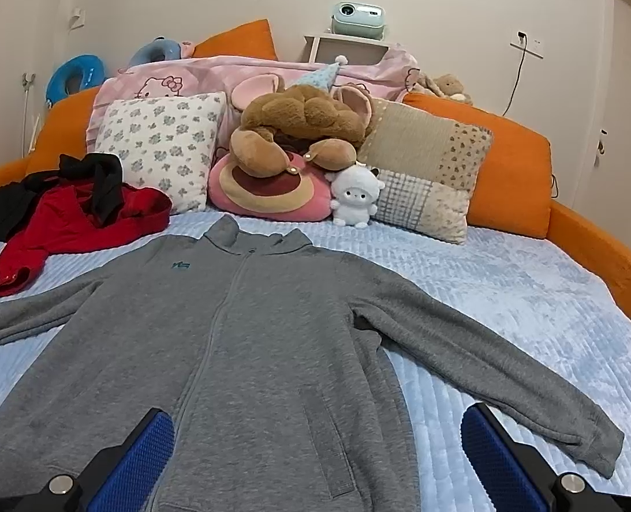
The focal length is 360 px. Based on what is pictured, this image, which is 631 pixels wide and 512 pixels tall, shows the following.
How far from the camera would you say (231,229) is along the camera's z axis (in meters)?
0.681

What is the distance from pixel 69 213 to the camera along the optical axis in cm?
69.6

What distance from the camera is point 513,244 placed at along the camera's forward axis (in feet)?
3.183

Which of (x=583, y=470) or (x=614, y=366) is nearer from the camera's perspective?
(x=583, y=470)

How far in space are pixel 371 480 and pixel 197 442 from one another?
15.4 cm

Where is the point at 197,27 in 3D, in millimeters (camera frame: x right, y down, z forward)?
(-474, -954, 1174)

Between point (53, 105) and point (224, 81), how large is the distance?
814 millimetres

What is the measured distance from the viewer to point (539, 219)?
1.023 metres

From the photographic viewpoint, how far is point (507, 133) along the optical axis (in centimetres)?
101.9

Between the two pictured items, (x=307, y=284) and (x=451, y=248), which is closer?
(x=307, y=284)

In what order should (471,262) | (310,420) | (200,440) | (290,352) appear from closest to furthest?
(200,440) → (310,420) → (290,352) → (471,262)

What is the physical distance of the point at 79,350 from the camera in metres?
0.340

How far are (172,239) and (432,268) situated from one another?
0.537 metres

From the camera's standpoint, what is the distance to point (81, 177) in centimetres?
82.4

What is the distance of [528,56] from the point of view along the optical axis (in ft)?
3.637

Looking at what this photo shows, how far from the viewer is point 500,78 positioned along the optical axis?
1167 millimetres

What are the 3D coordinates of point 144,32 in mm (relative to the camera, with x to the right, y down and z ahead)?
(-723, -995, 1174)

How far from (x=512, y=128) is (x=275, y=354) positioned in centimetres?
111.5

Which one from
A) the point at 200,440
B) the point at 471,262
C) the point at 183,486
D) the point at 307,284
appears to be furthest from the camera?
the point at 471,262

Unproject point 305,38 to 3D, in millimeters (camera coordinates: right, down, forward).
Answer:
(-42, -854, 1189)

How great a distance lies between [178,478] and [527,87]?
5.369 feet

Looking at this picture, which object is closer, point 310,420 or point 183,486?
point 183,486

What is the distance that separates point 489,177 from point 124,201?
3.338 feet
